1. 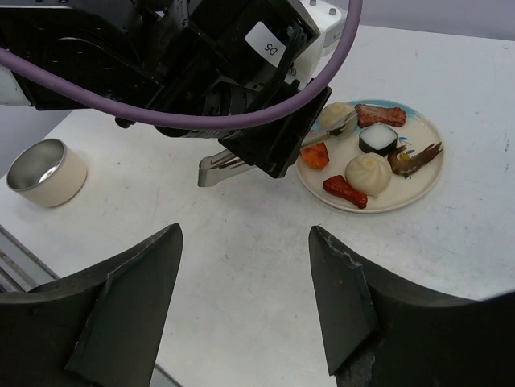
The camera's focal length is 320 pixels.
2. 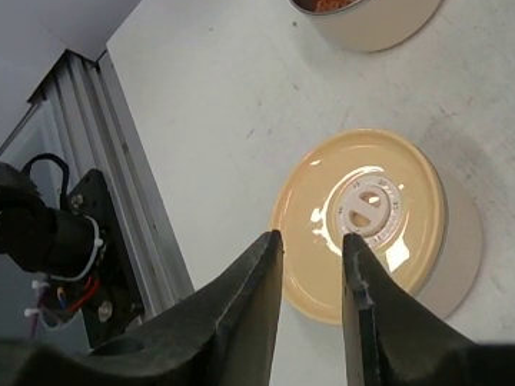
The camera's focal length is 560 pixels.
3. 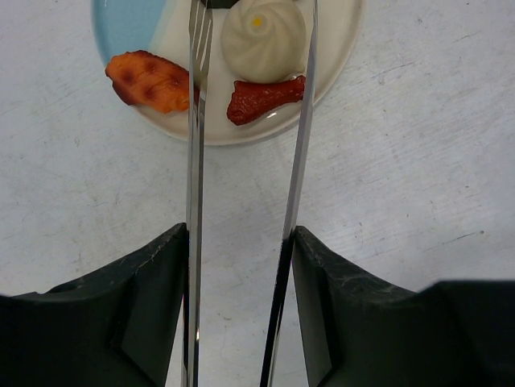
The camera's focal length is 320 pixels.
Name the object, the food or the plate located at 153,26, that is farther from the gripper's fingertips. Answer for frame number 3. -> plate
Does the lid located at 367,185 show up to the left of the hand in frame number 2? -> no
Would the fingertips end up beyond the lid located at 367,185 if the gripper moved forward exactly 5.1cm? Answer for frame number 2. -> no
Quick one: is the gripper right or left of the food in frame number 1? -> left
